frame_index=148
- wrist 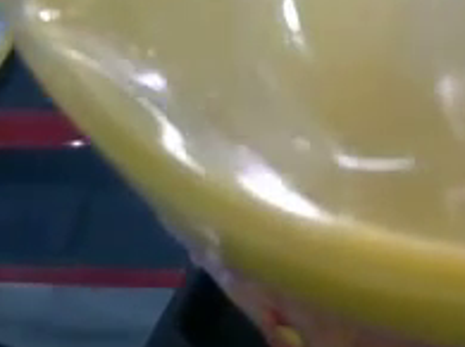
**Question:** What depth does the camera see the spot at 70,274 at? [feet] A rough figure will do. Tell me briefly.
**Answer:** Maybe 4 feet.

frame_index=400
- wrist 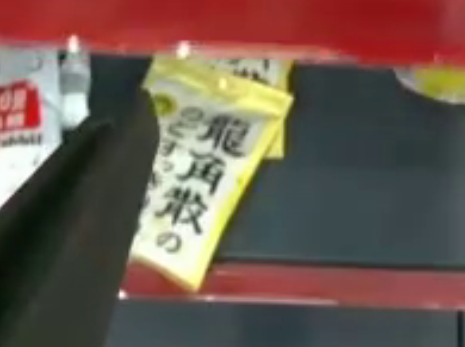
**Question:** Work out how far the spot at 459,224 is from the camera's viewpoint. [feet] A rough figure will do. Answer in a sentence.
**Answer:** It's about 2 feet away.

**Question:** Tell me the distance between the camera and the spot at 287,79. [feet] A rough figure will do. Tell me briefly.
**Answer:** 2 feet.

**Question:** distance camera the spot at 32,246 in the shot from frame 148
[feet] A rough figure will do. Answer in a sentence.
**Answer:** I'd estimate 4 feet.

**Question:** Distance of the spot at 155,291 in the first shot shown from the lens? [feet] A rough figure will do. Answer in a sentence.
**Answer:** The depth is 4 feet.

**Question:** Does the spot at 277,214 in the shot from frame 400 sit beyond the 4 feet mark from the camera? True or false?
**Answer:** False.

